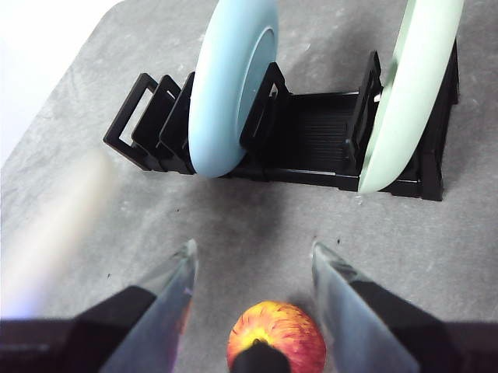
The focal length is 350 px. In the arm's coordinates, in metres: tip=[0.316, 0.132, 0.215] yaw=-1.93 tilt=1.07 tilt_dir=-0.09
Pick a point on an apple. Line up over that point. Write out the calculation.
Apple: pixel (277, 324)
Going straight down, the gripper lands at: (359, 354)
Offset right in the picture: about -0.045 m
Offset up in the picture: about 0.012 m
Picture right, in the arm's axes = (cos(yaw), sin(yaw)) = (cos(-1.93), sin(-1.93)) = (-0.352, -0.936)
Picture up, in the arm's axes = (-sin(yaw), cos(yaw)) = (0.936, -0.352)
Move = offset right * picture right + offset up * picture up = -0.045 * (-0.352, -0.936) + 0.012 * (0.936, -0.352) = (0.027, 0.038) m
New position = tip + move = (0.316, 0.132) + (0.027, 0.038) = (0.343, 0.170) m
Length of the move = sqrt(0.027^2 + 0.038^2) = 0.047 m
Lined up already (within 0.02 m)? 0.047 >= 0.02, so no
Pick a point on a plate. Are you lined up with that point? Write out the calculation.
Plate: pixel (241, 39)
Going straight down, the gripper lands at: (359, 354)
Offset right in the picture: about -0.025 m
Offset up in the picture: about 0.197 m
Picture right, in the arm's axes = (cos(yaw), sin(yaw)) = (cos(-1.93), sin(-1.93)) = (-0.352, -0.936)
Picture up, in the arm's axes = (-sin(yaw), cos(yaw)) = (0.936, -0.352)
Move = offset right * picture right + offset up * picture up = -0.025 * (-0.352, -0.936) + 0.197 * (0.936, -0.352) = (0.193, -0.046) m
New position = tip + move = (0.316, 0.132) + (0.193, -0.046) = (0.509, 0.086) m
Length of the move = sqrt(0.193^2 + (-0.046)^2) = 0.198 m
Lined up (within 0.02 m)? 0.198 >= 0.02, so no
